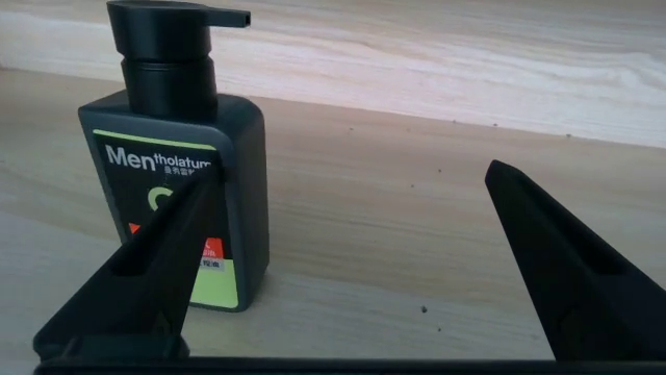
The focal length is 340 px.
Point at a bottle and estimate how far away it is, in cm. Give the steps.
Position in the image: (168, 126)
Opposite edges: (93, 159), (264, 152)
Apparent span = √((264 - 93)² + (159 - 152)²) = 171 px
Real span ≈ 7.4 cm
Distance = focal length · real span / apparent span = 340 · 7.4 / 171 = 14.7 cm
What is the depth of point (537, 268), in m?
0.093
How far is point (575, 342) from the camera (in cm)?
7.7
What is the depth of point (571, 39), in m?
0.362
